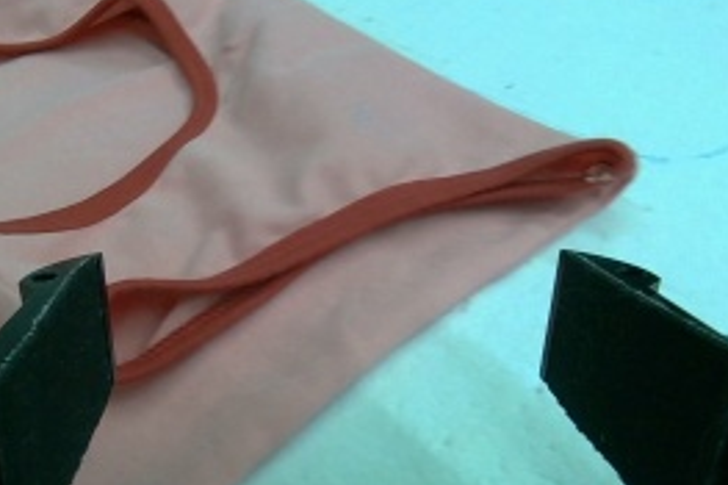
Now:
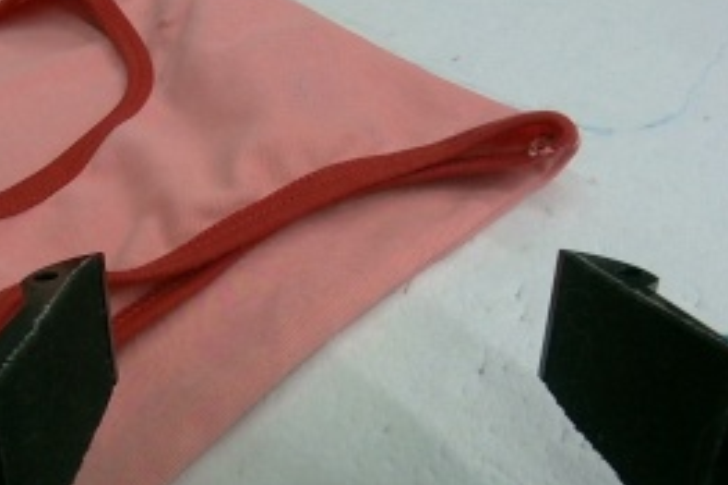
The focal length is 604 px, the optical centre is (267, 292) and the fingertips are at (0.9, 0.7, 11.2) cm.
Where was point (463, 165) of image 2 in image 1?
[521, 190]
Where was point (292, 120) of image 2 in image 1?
[354, 142]
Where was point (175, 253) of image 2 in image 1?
[243, 265]
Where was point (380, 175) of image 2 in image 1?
[440, 197]
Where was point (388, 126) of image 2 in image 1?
[447, 150]
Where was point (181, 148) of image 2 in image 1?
[247, 166]
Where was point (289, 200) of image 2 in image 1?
[351, 219]
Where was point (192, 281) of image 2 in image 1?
[259, 292]
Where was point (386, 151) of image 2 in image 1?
[445, 174]
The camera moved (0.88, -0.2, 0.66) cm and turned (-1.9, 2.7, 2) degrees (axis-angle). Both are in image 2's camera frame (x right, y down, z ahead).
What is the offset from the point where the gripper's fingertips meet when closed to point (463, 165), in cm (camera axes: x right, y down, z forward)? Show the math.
Match in image 1: (521, 190)
Lens distortion: small
Without the rotation = (521, 190) rotated by (1.9, -2.7, -2) degrees = (486, 163)
Parallax in x = 486 - 463 = 23 px
Pixels from centre = 486 - 267 = 219 px
Depth = (focal length * move right - pixels from centre * move ahead) / parallax = (604 * 0.88 - 219 * 0.66) / 23 = (531.52 - 144.54) / 23 = 386.98 / 23 = 16.8 cm
Right of the camera = (x - centre x) * depth / focal length = (463 - 267) * 16.8 / 604 = 5.5 cm
Down from the camera = (y - centre y) * depth / focal length = (165 - 292) * 16.8 / 604 = -3.5 cm
Offset = (right, down, depth) - fingertips = (5.5, -3.5, 16.8) - (0.9, 0.7, 11.2) = (4.6, -4.2, 5.6) cm
If I closed now, would that point be between the fingertips? no
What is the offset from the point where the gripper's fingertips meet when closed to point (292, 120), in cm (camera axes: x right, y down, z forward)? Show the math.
Match in image 1: (354, 142)
Lens distortion: small
Without the rotation = (354, 142) rotated by (1.9, -2.7, -2) degrees = (320, 119)
Parallax in x = 320 - 292 = 28 px
Pixels from centre = 320 - 267 = 53 px
Depth = (focal length * move right - pixels from centre * move ahead) / parallax = (604 * 0.88 - 53 * 0.66) / 28 = (531.52 - 34.98) / 28 = 496.54 / 28 = 17.7 cm
Right of the camera = (x - centre x) * depth / focal length = (292 - 267) * 17.7 / 604 = 0.7 cm
Down from the camera = (y - centre y) * depth / focal length = (120 - 292) * 17.7 / 604 = -5.0 cm
Offset = (right, down, depth) - fingertips = (0.7, -5.0, 17.7) - (0.9, 0.7, 11.2) = (-0.2, -5.7, 6.5) cm
If I closed now, would that point be between the fingertips? no
